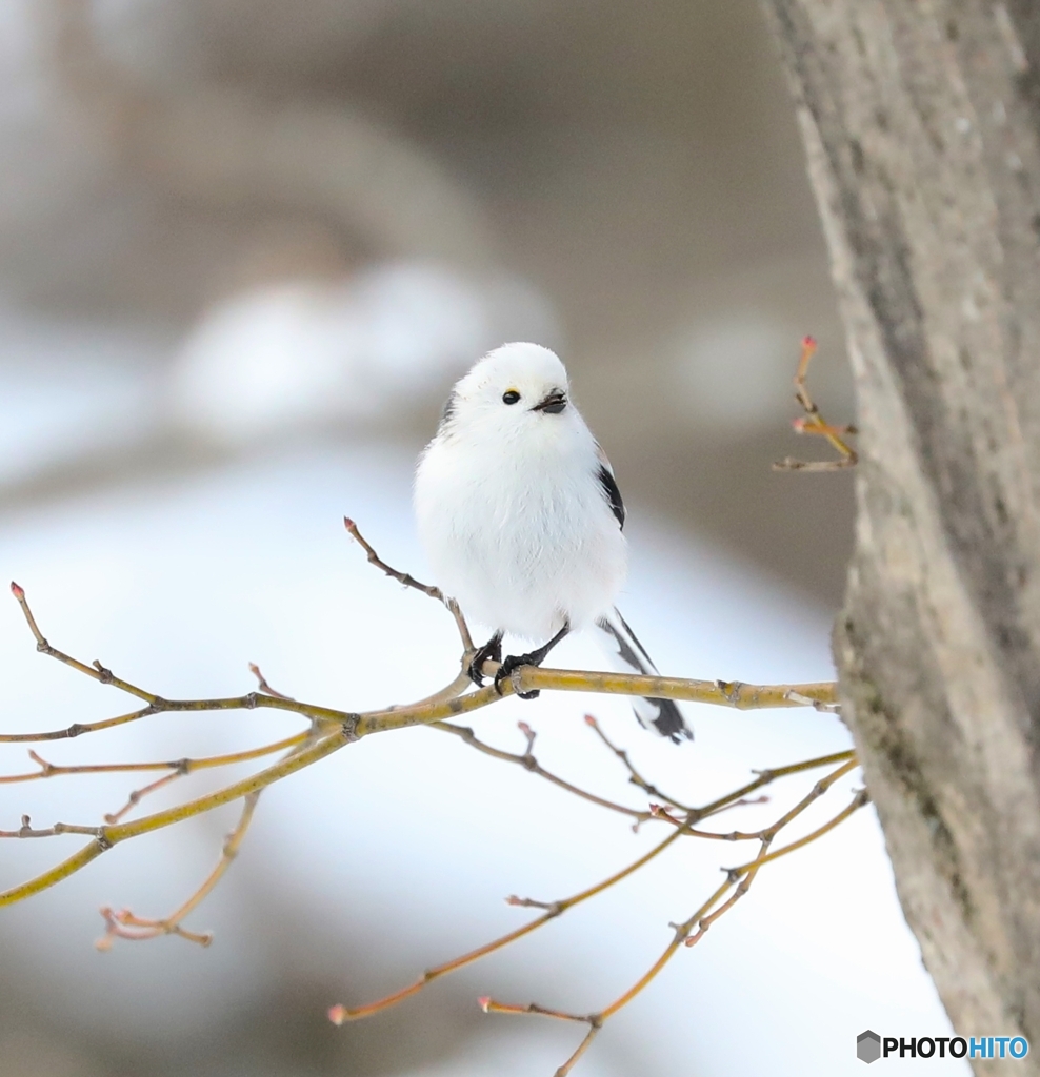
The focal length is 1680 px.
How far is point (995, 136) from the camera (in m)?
0.255
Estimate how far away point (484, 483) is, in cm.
44.8
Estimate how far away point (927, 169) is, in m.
0.258
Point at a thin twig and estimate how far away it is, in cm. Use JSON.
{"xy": [500, 942], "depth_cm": 35.8}
